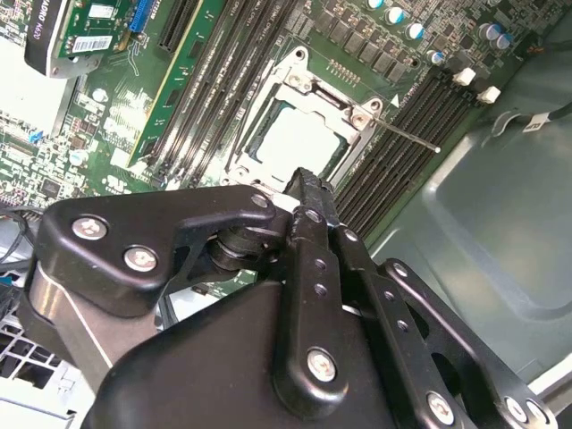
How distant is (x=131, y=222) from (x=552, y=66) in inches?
9.09

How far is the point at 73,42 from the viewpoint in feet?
0.48

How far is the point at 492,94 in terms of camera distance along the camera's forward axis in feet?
0.67

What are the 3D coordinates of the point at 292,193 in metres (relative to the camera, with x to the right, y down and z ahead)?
(0.004, -0.008, 0.154)

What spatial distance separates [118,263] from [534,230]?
0.572 ft

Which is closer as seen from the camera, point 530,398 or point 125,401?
point 125,401

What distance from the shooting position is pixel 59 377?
9.40 inches

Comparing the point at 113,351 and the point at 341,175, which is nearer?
the point at 113,351

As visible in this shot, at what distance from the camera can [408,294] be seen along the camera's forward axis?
0.360ft

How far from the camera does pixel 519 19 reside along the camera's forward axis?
202 millimetres

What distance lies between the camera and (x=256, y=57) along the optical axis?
0.21 metres

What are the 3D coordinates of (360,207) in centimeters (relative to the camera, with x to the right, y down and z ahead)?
(5.5, -0.4, 25.6)

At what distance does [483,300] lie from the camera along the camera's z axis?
0.545 feet

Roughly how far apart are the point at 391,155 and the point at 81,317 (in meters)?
0.21

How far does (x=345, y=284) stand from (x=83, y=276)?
6.9cm

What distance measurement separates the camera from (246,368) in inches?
2.47

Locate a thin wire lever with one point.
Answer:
[411, 137]

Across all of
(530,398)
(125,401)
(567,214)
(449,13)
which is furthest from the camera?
(449,13)
